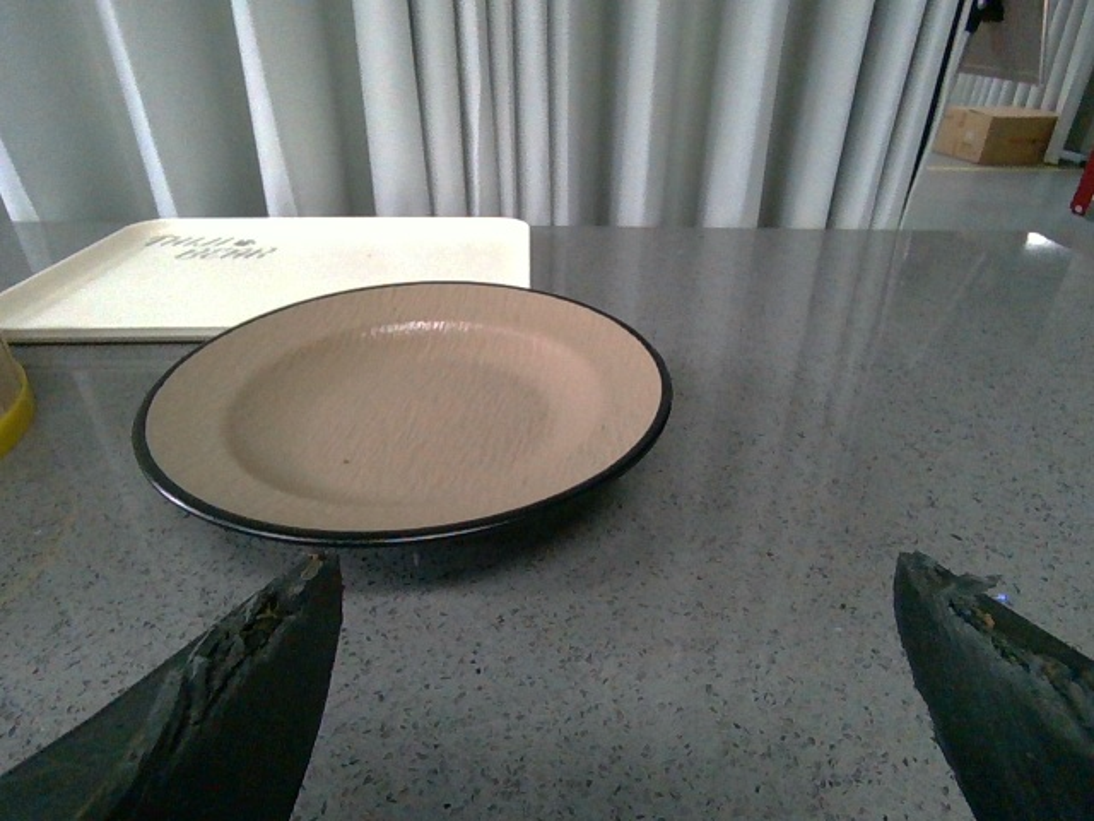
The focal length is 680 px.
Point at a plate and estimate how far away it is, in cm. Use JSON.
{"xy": [394, 414], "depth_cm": 33.2}
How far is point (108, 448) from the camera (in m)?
0.336
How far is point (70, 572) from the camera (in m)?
0.261
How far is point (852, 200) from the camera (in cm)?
70.7
